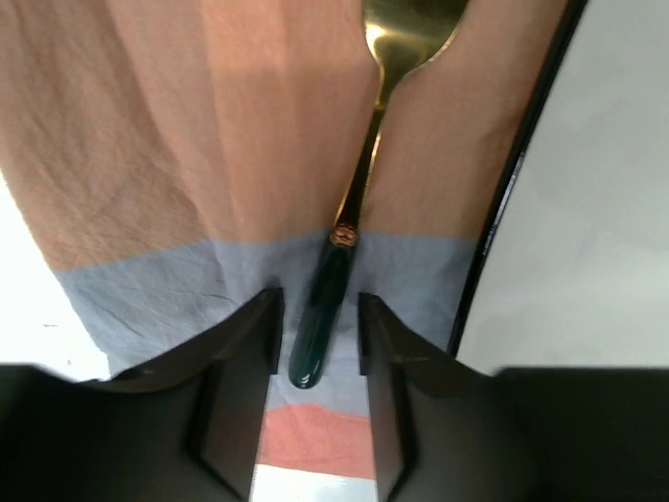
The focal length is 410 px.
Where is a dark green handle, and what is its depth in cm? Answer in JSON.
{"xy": [330, 279], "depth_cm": 13.4}
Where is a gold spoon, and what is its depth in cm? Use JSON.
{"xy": [408, 31], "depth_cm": 8.9}
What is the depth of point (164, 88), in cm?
9.8
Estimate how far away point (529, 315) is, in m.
0.138
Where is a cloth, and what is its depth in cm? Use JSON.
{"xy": [182, 136], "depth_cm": 10.5}
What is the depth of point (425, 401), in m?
0.044
